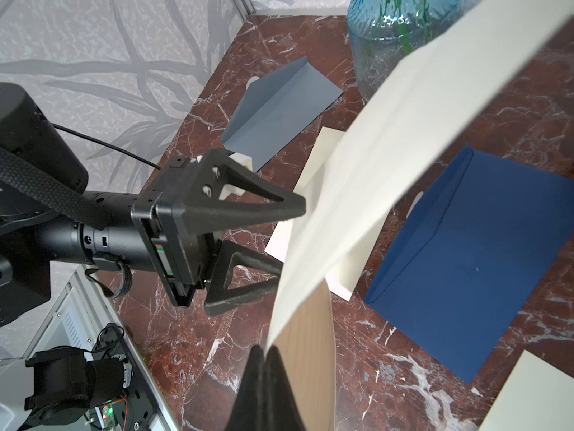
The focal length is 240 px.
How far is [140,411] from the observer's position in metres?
0.367

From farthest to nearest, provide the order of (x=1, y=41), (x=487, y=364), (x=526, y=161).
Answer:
(x=1, y=41), (x=526, y=161), (x=487, y=364)

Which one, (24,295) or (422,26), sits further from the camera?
(422,26)

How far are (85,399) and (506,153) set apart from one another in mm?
632

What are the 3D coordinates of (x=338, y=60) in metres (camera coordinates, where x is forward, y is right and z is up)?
(0.451, 0.090, 0.261)

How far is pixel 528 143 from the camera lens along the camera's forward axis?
0.306 m

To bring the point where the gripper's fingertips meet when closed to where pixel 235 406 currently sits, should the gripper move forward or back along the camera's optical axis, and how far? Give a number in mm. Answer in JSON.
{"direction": "back", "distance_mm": 29}

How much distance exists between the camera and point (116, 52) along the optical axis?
0.466 metres

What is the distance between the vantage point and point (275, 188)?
0.166 metres

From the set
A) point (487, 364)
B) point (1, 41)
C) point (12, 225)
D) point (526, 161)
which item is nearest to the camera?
point (12, 225)

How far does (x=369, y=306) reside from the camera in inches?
12.22

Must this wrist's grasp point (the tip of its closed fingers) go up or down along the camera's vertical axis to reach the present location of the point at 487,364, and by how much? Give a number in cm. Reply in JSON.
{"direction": "down", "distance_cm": 8.5}

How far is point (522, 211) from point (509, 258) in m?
0.050

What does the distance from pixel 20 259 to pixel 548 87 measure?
1.779ft

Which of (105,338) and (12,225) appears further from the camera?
(105,338)

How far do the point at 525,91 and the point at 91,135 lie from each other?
0.731 m

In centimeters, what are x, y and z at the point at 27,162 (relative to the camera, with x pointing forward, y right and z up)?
(11.7, -14.0, 2.7)

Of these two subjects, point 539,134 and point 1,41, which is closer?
point 539,134

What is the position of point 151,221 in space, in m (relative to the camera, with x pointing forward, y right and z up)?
(0.134, -0.079, -0.003)

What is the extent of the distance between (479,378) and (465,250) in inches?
4.66

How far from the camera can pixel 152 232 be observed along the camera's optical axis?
5.49 inches

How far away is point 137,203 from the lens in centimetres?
13.3

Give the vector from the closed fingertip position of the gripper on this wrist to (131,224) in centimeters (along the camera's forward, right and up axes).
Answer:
(6.6, -10.1, 4.5)

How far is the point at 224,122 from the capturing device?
1.704 ft

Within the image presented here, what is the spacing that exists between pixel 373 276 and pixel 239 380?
0.752 feet

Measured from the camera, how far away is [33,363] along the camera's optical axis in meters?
0.294

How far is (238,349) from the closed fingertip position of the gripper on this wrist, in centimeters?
29.7
